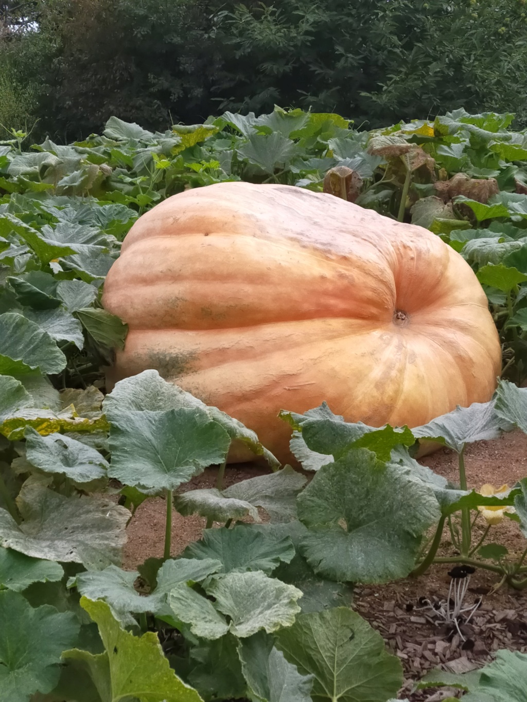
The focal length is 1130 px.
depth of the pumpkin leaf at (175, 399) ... 2.34 metres.
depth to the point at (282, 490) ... 2.33 metres.
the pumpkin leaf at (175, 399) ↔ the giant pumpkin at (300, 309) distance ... 0.75 metres.
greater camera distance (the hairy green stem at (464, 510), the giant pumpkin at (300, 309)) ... The giant pumpkin.
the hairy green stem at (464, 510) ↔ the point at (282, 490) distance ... 0.39 metres.
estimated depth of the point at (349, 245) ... 3.11 metres.
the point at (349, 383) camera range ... 2.96 metres.
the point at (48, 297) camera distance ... 2.88 metres.
